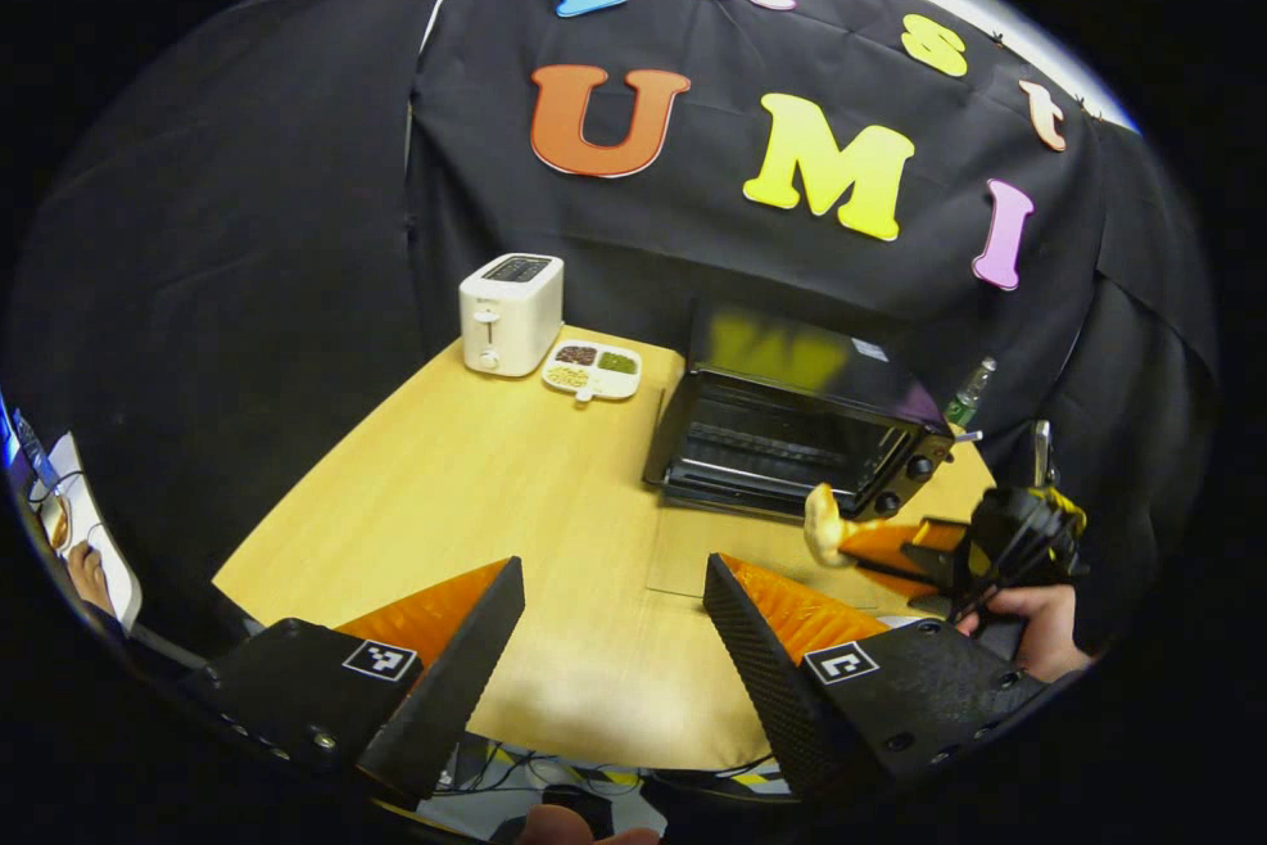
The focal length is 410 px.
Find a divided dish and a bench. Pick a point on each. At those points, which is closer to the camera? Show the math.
Divided dish: at (593, 370), depth ≈ 62.1 cm
Bench: at (475, 473), depth ≈ 43.1 cm
Depths: 43.1 < 62.1
Closer: bench
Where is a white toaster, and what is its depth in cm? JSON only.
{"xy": [510, 312], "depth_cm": 52.3}
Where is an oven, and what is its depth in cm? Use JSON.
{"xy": [796, 428], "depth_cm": 51.3}
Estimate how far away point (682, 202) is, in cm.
68.7
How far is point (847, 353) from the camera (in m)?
0.449
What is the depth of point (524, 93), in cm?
56.2
